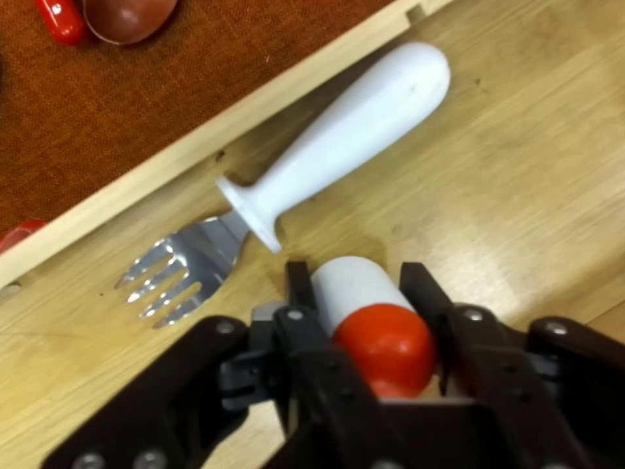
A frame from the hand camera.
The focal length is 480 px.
What's the z-distance of the white-handled fork at pixel (x=298, y=170) from the camera, in metres?
0.158
What distance separates the surface at (x=118, y=432) from the camera, in metres?
0.083
how far away is the surface at (x=164, y=126) from the camera in this shot
In metres, please.
0.280
At what distance from the camera does the surface at (x=247, y=208) appear, in metres?
0.158
What's the depth of the surface at (x=364, y=395) in this frame, in metres?
0.090
Checking: how far is the surface at (x=23, y=61) from my camera right now, in metres?
0.260
